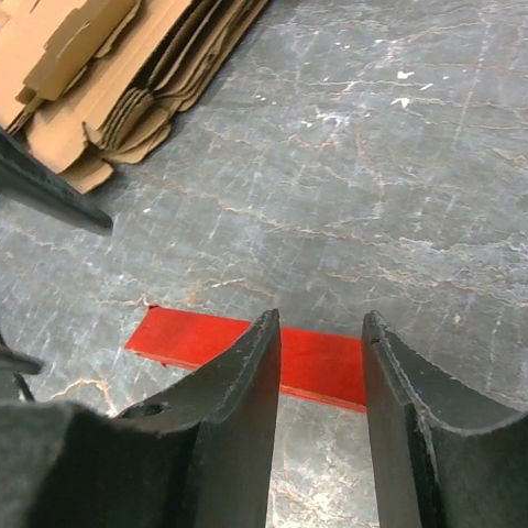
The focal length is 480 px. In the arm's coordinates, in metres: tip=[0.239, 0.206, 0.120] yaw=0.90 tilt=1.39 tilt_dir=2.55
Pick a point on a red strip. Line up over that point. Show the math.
Red strip: at (180, 338)
Going straight down, the gripper lands at: (354, 346)
Offset right in the image ~ -0.079 m
Offset up in the image ~ 0.013 m
Image right, in the arm's axes = (cos(yaw), sin(yaw)) = (cos(0.90), sin(0.90)) = (0.622, 0.783)
Image up, in the arm's axes = (-sin(yaw), cos(yaw)) = (-0.783, 0.622)
Move = offset right * image right + offset up * image up = -0.079 * (0.622, 0.783) + 0.013 * (-0.783, 0.622) = (-0.059, -0.054) m
Target = tip + move = (0.239, 0.206) + (-0.059, -0.054) = (0.180, 0.152) m
Length of the move = sqrt((-0.059)**2 + (-0.054)**2) = 0.080 m
Lined up before moving (within 0.02 m)? 0.080 >= 0.02, so no
